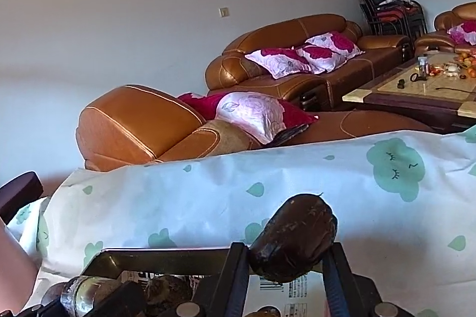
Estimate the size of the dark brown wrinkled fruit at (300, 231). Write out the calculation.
True size: about 3.7 cm
Opposite edges: (264, 277), (324, 202)
Apparent size = sqrt((324 - 264)^2 + (277 - 202)^2) = 96 px
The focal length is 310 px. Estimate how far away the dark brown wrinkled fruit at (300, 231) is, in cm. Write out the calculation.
Depth = focal length * true size / apparent size = 310 * 3.7 / 96 = 11.9 cm
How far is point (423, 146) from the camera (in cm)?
23.5
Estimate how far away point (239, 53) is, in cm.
245.6
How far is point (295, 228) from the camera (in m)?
0.11
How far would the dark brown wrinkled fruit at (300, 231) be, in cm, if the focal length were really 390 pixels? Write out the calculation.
Depth = focal length * true size / apparent size = 390 * 3.7 / 96 = 15.0 cm
